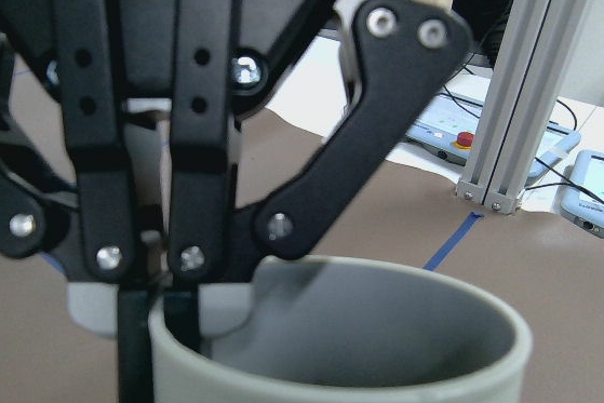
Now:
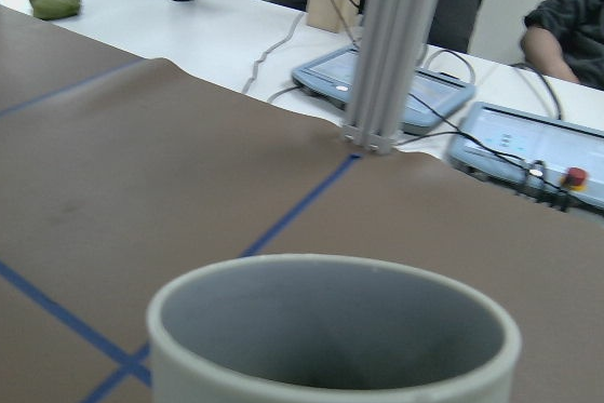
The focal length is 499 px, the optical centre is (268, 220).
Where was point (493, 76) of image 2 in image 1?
[592, 120]
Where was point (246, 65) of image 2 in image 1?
[337, 110]
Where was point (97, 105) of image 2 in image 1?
hidden
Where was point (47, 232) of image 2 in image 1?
hidden
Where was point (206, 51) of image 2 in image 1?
[294, 95]
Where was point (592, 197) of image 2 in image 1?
out of view
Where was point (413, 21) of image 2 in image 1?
[550, 81]
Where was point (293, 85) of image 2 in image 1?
hidden
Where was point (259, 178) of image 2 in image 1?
[379, 237]
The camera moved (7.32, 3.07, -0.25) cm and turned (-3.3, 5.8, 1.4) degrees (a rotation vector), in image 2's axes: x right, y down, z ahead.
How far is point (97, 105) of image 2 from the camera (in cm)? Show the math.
Match in image 1: hidden, so can't triangulate
Depth ≈ 65.4 cm
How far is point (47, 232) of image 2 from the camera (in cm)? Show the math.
Match in image 1: hidden, so can't triangulate
Depth ≈ 46.0 cm
